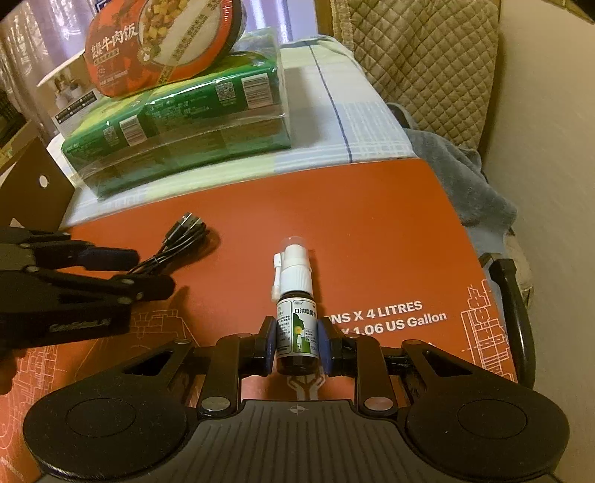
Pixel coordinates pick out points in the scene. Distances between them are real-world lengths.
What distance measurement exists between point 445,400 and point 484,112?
0.789 metres

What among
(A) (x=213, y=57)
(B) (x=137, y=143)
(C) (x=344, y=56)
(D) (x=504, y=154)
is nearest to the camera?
(A) (x=213, y=57)

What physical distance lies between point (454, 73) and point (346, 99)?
40.9 centimetres

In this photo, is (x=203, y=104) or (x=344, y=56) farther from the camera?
(x=344, y=56)

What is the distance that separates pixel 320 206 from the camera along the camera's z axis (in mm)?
232

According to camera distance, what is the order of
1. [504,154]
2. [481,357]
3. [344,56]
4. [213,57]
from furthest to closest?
[504,154]
[344,56]
[213,57]
[481,357]

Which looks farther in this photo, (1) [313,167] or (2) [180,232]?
(1) [313,167]

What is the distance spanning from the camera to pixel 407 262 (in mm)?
191

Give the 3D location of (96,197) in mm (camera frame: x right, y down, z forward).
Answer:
(-271, -80, 299)

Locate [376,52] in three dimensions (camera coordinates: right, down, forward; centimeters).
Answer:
(16.7, -42.9, 45.1)

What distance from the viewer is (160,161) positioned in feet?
0.873

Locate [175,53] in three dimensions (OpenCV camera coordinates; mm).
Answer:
(-119, -199, 199)

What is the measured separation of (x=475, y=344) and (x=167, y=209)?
29.5cm

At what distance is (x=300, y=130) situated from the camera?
0.296 metres

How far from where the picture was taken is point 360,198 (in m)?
0.231

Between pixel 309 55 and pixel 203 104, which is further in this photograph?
pixel 309 55

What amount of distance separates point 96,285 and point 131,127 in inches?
7.43

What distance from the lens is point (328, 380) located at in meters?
0.156

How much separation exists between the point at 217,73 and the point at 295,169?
125mm

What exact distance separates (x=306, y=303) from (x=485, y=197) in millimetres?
525

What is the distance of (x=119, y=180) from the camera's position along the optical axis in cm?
27.7

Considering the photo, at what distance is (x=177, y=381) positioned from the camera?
68 millimetres

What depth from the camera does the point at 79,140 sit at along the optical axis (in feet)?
0.723
